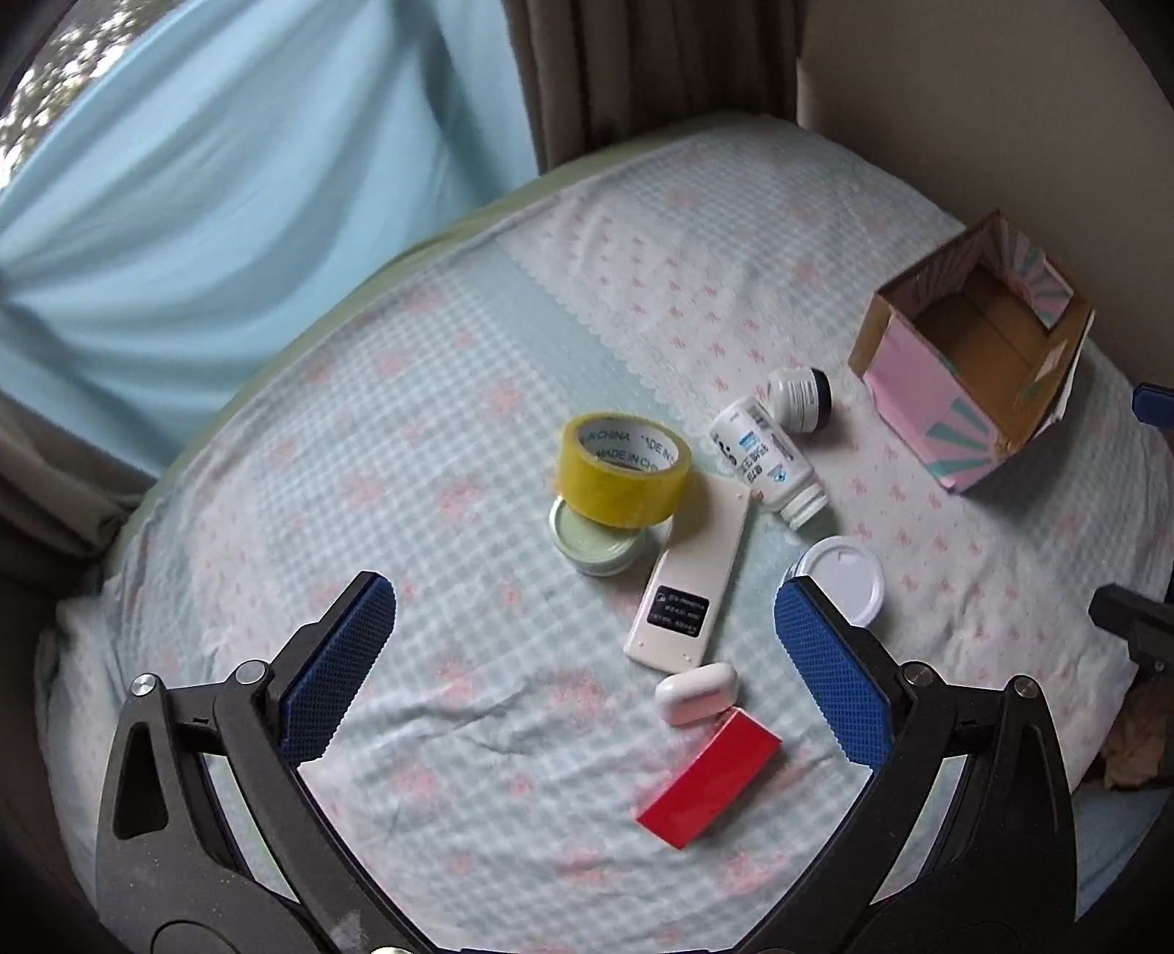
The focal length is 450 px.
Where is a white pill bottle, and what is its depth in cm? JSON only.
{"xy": [780, 478], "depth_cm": 31.2}
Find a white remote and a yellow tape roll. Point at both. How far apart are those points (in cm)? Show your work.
White remote: at (690, 574), depth ~ 31.7 cm
Yellow tape roll: at (605, 481), depth ~ 29.9 cm
Difference in the image plane ~ 9.5 cm
Depth difference = 31.7 - 29.9 = 1.8 cm
Distance = sqrt(difference in the image plane**2 + depth difference**2) = sqrt(9.5**2 + 1.8**2) = 9.7 cm
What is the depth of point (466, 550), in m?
0.371
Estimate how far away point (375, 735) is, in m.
0.303
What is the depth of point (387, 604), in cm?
10.8
